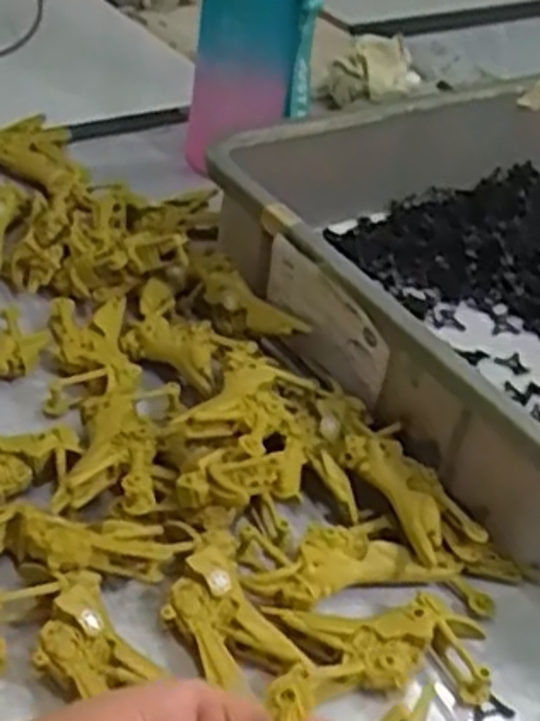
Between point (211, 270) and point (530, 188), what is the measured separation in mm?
337

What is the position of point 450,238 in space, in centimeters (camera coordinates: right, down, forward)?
(13.7, -9.3, 77.1)

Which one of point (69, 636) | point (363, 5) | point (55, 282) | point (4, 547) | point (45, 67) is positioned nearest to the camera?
point (69, 636)

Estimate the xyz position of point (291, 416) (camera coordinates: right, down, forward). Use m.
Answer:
(0.012, 0.031, 0.566)

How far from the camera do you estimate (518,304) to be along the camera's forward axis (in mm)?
731

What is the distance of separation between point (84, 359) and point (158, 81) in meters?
0.668

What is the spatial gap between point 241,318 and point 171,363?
54 millimetres

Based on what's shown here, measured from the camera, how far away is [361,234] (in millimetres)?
768

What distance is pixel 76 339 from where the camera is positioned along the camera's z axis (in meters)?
0.625

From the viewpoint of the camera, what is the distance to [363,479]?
546 mm

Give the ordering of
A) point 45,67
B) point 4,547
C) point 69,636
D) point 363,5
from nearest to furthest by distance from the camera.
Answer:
point 69,636
point 4,547
point 45,67
point 363,5

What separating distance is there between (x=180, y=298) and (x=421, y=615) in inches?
11.47

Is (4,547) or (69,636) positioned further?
(4,547)

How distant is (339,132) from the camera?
0.720 meters

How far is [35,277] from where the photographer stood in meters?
0.675

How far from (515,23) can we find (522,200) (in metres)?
0.461

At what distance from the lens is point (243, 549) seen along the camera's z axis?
0.519 meters

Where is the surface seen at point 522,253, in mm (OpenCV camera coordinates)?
(189, -80, 761)

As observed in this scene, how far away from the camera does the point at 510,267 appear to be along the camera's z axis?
2.452 feet

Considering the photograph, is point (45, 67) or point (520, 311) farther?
point (45, 67)

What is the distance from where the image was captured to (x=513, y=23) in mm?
1203

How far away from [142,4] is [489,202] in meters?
0.502

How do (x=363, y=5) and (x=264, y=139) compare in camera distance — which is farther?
(x=363, y=5)
